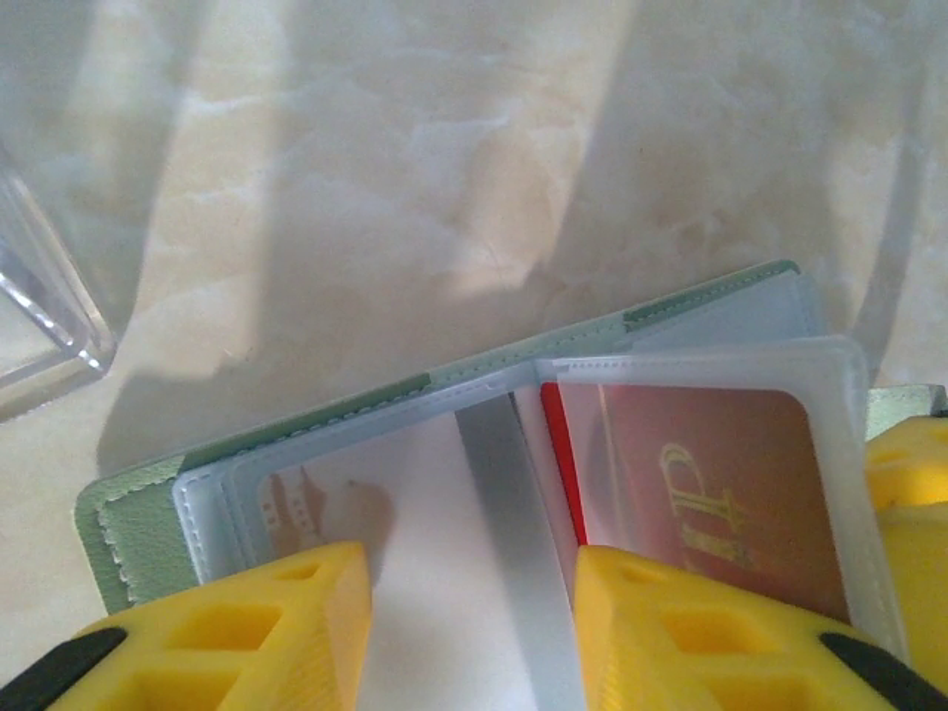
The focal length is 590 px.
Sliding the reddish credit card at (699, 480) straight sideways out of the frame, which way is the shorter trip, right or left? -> right
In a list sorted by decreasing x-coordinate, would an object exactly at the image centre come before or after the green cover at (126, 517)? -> before
